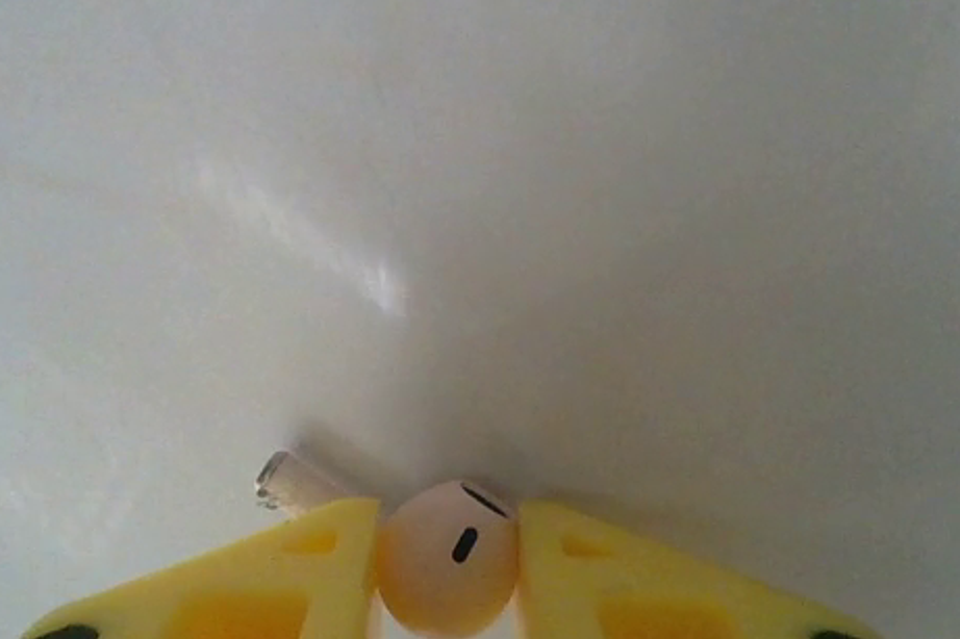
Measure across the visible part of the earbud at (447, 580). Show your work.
True span ≈ 1.5 cm
Edges: (447, 483), (447, 637)
Span in the image = 637 - 483 = 154 px
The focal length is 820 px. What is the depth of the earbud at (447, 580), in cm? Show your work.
Distance = focal length · true span / span in the image = 820 · 1.5 / 154 = 8.0 cm
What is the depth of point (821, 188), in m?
0.072
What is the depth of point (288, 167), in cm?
9.0
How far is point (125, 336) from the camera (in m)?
0.106
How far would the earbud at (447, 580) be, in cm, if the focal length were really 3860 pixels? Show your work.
Distance = focal length · true span / span in the image = 3860 · 1.5 / 154 = 37.6 cm
